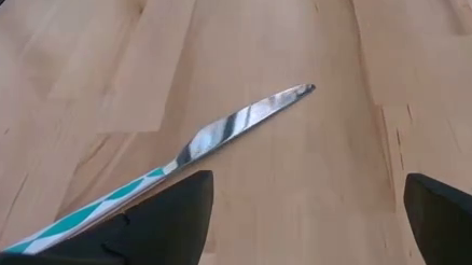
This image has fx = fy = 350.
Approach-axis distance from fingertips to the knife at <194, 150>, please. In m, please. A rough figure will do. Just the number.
0.10

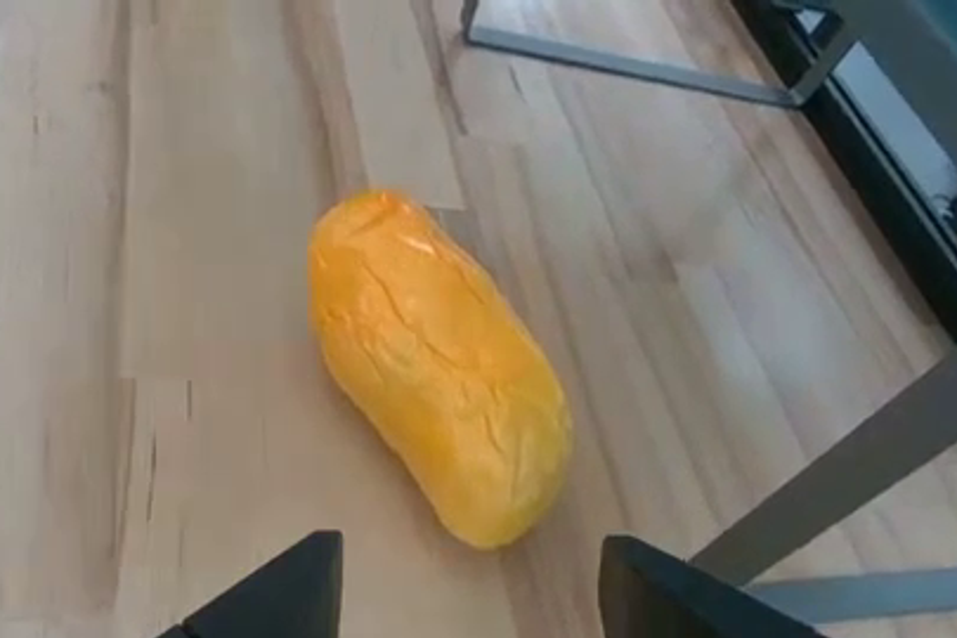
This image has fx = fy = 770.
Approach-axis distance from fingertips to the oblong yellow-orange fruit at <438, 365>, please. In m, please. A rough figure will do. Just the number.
0.11

